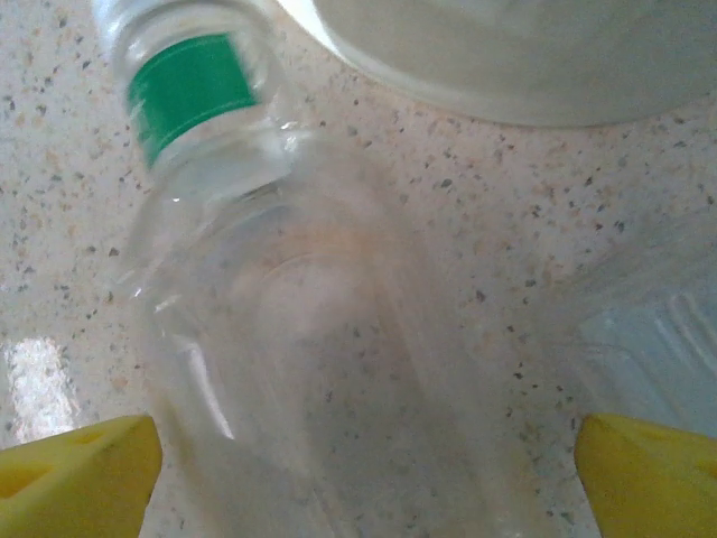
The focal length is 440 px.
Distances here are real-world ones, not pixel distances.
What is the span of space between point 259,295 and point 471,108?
0.086 meters

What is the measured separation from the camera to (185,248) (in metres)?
0.130

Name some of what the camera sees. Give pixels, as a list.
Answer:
- green band (193, 92)

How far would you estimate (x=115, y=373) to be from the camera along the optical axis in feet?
0.408

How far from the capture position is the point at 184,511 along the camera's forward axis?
0.119 metres

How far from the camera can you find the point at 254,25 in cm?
14.3

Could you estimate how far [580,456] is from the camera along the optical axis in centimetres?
9.2

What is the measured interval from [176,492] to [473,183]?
0.124 metres

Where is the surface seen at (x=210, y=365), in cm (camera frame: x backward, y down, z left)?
(-12.5, 2.6, 4.3)

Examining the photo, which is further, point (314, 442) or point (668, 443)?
point (314, 442)

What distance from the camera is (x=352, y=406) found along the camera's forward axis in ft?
0.409

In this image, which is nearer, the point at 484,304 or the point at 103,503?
the point at 103,503

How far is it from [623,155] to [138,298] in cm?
15.6

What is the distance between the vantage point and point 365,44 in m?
0.126

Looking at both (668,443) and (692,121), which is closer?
(668,443)

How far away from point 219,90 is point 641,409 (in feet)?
0.457

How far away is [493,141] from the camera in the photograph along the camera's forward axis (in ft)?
0.454

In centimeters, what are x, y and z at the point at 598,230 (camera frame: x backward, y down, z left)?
(-13.5, -1.3, -7.4)
